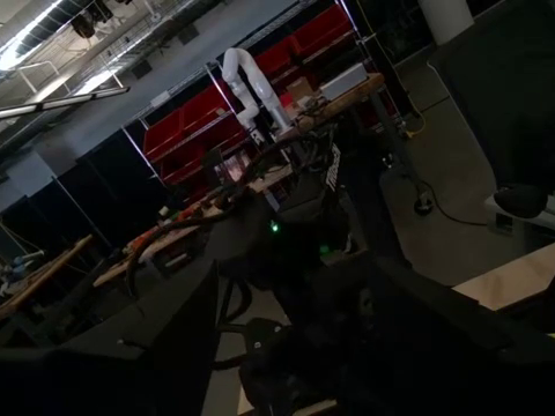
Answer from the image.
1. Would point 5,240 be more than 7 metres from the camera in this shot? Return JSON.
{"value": false}
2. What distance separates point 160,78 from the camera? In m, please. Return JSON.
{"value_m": 4.58}
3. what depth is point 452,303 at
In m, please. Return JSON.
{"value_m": 0.08}
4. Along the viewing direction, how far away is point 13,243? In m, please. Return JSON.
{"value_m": 4.47}
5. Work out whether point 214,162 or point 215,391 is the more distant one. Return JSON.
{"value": "point 214,162"}
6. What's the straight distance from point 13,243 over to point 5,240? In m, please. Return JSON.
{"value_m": 0.10}
